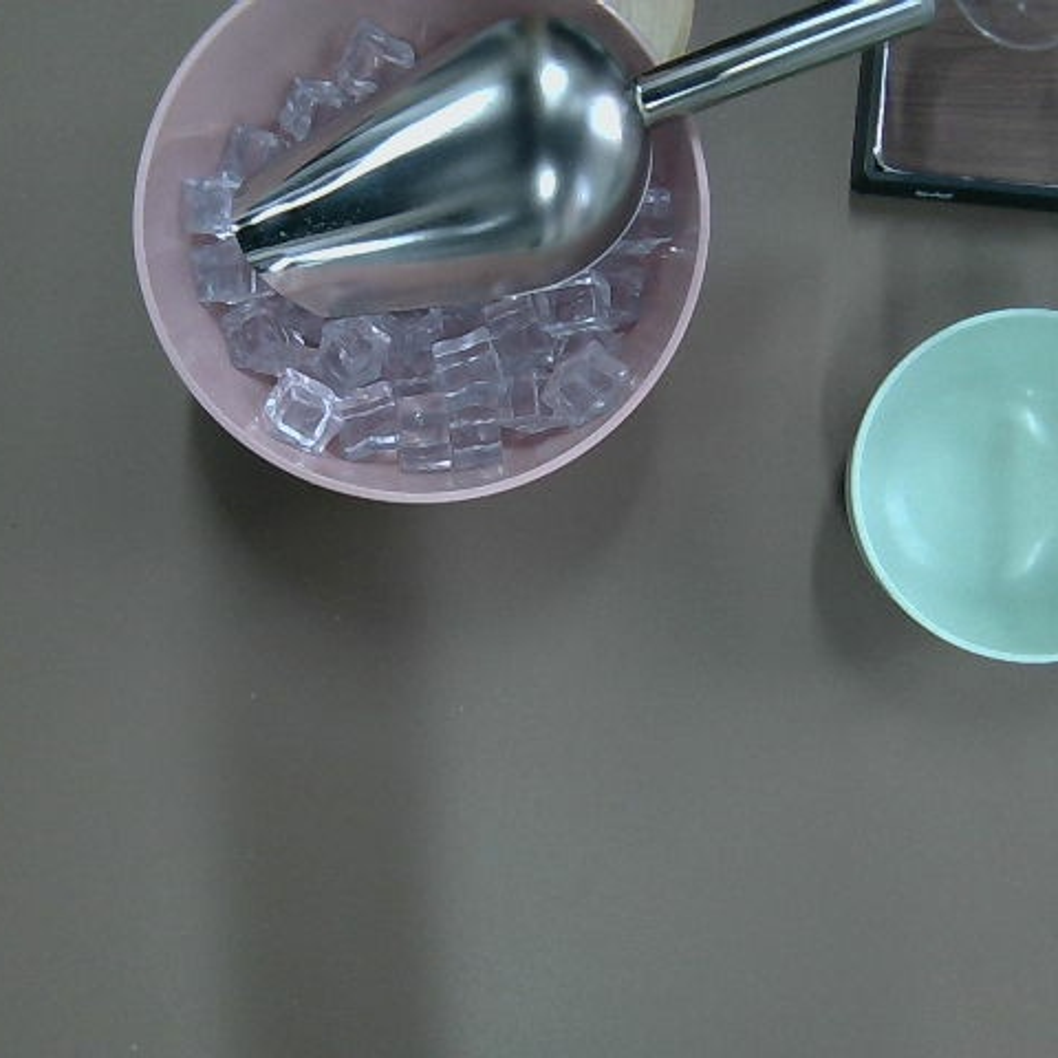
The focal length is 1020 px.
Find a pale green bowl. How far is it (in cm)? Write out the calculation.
Location: (1023, 472)
Opposite edges: (1024, 309), (1024, 660)
Span in pixels = 660 - 309 = 351 px
Real span ≈ 13.5 cm
Depth = focal length * real span / span in pixels = 1020 * 13.5 / 351 = 39.2 cm
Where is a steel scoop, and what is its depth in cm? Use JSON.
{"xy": [490, 177], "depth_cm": 33.7}
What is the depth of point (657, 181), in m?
0.369
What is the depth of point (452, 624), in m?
0.440
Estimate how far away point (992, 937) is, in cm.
43.1
